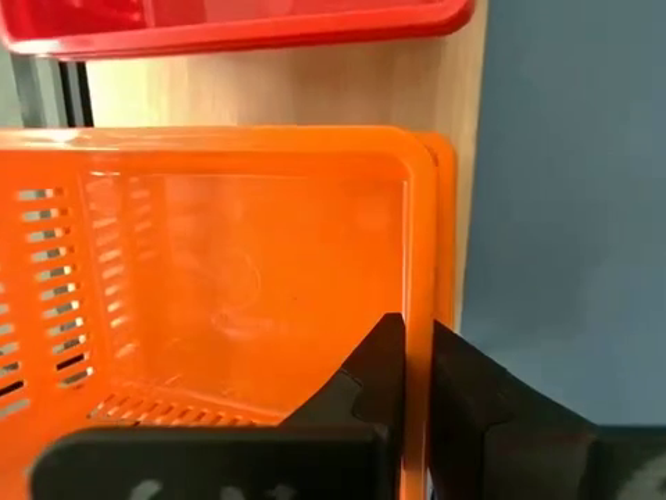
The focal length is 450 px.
<question>Check whether the distance from the camera to the surface at (88, 196) exceeds 10 centimeters. Yes or no?</question>
<answer>yes</answer>
<question>Check whether the distance from the camera to the surface at (181, 428) exceeds 2 centimeters. Yes or no?</question>
<answer>yes</answer>
<question>Check whether the distance from the camera to the surface at (659, 347) exceeds 10 centimeters. Yes or no?</question>
<answer>yes</answer>
<question>Check whether the distance from the camera to the surface at (530, 102) exceeds 17 centimeters. Yes or no?</question>
<answer>yes</answer>
<question>Check whether the distance from the camera to the surface at (640, 218) exceeds 14 centimeters. Yes or no?</question>
<answer>yes</answer>
<question>Check whether the distance from the camera to the surface at (572, 125) exceeds 10 centimeters. Yes or no?</question>
<answer>yes</answer>
<question>Looking at this photo, what's the depth of the surface at (551, 100)? Answer in cm. A rough figure will do.</question>
<answer>22 centimeters</answer>
<question>How much distance lies between the surface at (88, 196) and the surface at (181, 428), point to point? Answer in cm. A rough figure will do.</question>
<answer>21 centimeters</answer>
